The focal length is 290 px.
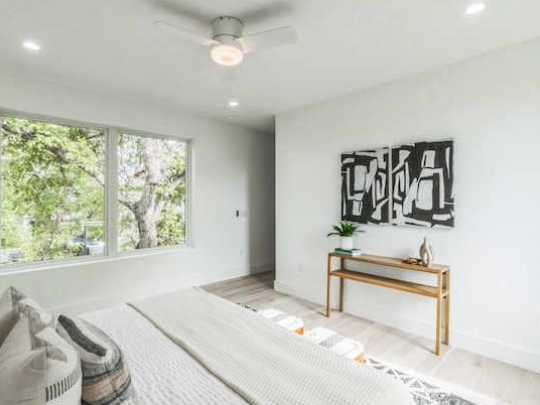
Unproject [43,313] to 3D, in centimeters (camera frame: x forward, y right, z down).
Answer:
(121, -99, 49)

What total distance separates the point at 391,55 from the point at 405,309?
2.43 metres

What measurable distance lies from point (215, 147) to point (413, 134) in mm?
2822

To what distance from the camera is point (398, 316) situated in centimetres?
304

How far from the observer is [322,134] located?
3.74 metres

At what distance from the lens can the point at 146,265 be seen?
377 cm

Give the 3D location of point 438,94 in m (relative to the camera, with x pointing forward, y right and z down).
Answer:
(2.83, 1.60, -1.03)

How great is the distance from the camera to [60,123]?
3.21m

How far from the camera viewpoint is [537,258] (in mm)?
2363

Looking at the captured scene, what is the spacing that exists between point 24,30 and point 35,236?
2.07m

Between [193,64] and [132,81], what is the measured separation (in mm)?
805

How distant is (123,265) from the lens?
356 centimetres

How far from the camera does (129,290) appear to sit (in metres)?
3.60

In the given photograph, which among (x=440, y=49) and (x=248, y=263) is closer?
(x=440, y=49)

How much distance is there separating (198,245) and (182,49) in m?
2.78

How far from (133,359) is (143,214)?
2.83 metres

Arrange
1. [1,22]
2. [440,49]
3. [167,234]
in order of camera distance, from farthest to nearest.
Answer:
[167,234] > [440,49] > [1,22]

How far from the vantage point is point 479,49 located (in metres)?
2.51

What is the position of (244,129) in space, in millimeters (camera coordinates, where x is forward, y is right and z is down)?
(5013, -457, -1275)

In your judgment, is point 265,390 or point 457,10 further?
point 457,10

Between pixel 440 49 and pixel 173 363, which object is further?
pixel 440 49

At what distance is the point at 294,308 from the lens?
3532mm

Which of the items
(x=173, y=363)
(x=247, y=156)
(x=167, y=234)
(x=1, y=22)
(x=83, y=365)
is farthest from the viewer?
(x=247, y=156)
